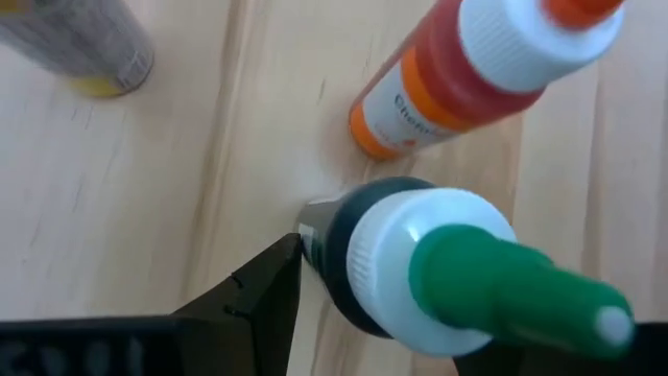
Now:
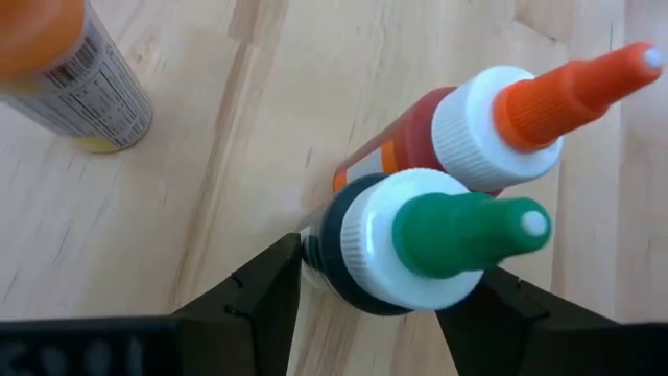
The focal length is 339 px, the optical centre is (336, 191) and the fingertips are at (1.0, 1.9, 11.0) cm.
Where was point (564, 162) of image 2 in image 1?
[602, 71]
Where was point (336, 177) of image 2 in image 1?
[352, 111]
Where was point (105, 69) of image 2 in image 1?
out of view
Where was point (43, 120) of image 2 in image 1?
[31, 50]
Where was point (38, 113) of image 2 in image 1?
[24, 40]
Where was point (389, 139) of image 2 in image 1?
[411, 46]
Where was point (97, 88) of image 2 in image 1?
[86, 10]
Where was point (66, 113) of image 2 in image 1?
[54, 40]
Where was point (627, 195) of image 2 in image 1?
out of view
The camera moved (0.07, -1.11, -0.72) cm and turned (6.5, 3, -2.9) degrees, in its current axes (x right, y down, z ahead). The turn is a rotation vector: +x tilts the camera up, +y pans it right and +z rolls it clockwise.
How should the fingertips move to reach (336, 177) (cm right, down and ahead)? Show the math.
In image 1: (352, 111)
Lens distortion: small
Without the rotation = (352, 111) rotated by (-6.5, -3, 2.9) degrees = (337, 151)
Disparity in y = 151 − 177 = -26 px
Pixels from centre = 151 − 191 = -40 px
Depth = (focal length × move down − pixels from centre × move ahead) / disparity = (339 × (-1.11) − (-40) × (-0.72)) / (-26) = (-376.29 − 28.8) / (-26) = -405.09 / (-26) = 15.6 cm
Right of the camera = (x − centre x) × depth / focal length = (336 − 336) × 15.6 / 339 = 0.0 cm
Down from the camera = (y − centre y) × depth / focal length = (177 − 191) × 15.6 / 339 = -0.6 cm
From the fingertips = (right, down, depth) − fingertips = (0.0, -0.6, 15.6) − (1.0, 1.9, 11.0) = (-1.0, -2.5, 4.6) cm
If I closed now, would that point be between the fingertips? no
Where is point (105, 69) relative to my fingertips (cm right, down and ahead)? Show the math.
In image 1: out of view, so can't triangulate
Depth ≈ 9.6 cm
Right of the camera = (x − centre x) × depth / focal length = (105 − 336) × 9.6 / 339 = -6.5 cm
Down from the camera = (y − centre y) × depth / focal length = (69 − 191) × 9.6 / 339 = -3.5 cm
From the fingertips = (right, down, depth) − fingertips = (-6.5, -3.5, 9.6) − (1.0, 1.9, 11.0) = (-7.5, -5.4, -1.4) cm
If I closed now, would that point be between the fingertips? no
